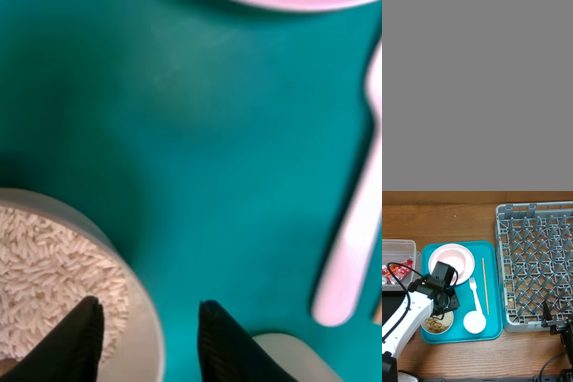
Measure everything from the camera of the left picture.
Q1. How would the gripper need to translate, in its own coordinates, for its tips to touch the teal tray at pixel [161, 127]? I need it in centimeters.
A1. 0.5 to the right / 3.4 up / 6.6 forward

Q2. How would the gripper need to translate, in its own coordinates, for its tips to touch the fork at pixel [373, 159]? I need it in centimeters.
A2. 9.6 to the right / 2.0 up / 6.7 forward

